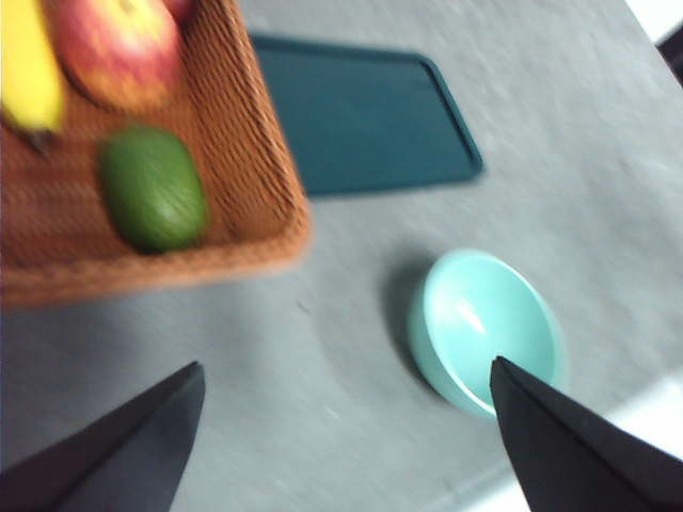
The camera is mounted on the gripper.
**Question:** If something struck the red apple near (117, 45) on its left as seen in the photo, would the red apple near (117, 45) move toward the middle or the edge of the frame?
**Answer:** the middle

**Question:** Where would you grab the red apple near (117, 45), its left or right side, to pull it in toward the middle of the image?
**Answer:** right

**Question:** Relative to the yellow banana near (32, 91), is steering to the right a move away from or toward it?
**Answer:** away from

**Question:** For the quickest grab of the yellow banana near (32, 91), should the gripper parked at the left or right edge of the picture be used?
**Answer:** left

